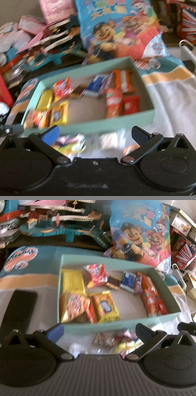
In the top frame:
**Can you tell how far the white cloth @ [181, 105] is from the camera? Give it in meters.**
About 0.251m.

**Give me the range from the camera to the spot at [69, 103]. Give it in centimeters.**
About 37.4cm.

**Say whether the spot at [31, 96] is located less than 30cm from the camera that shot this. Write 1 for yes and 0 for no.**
0

